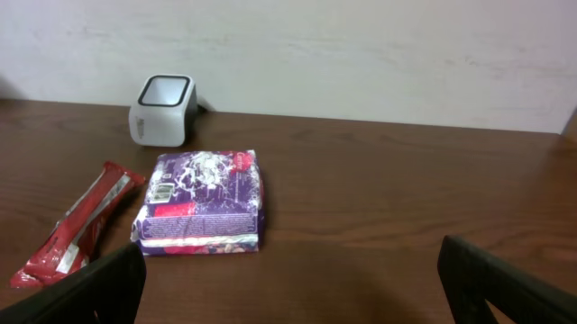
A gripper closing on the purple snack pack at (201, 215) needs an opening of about 11.1cm.
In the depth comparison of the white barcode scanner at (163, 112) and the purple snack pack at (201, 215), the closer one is the purple snack pack.
